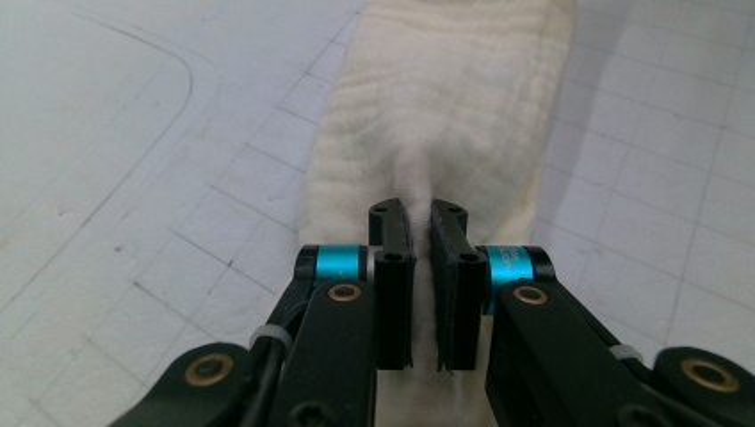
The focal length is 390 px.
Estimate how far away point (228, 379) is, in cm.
5.3
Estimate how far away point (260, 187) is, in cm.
13.4
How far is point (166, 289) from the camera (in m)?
0.12
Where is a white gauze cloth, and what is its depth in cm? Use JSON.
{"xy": [433, 127], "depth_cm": 10.2}
